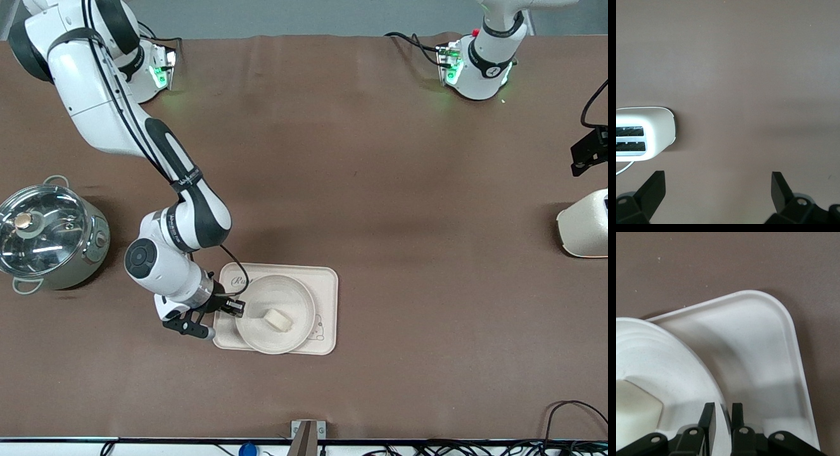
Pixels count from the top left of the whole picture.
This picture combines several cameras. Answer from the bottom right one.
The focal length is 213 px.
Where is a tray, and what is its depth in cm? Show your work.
Location: (779, 348)
Edge pixels: (723, 394), (795, 331)
Size in the image = √((795 - 723)² + (394 - 331)²) = 96 px
Actual size ≈ 7.9 cm
Distance = focal length · actual size / size in the image = 213 · 7.9 / 96 = 17.5 cm
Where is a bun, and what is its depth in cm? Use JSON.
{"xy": [626, 411], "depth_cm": 17.5}
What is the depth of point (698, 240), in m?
0.183
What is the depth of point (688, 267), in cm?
18.8
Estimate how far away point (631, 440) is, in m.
0.174
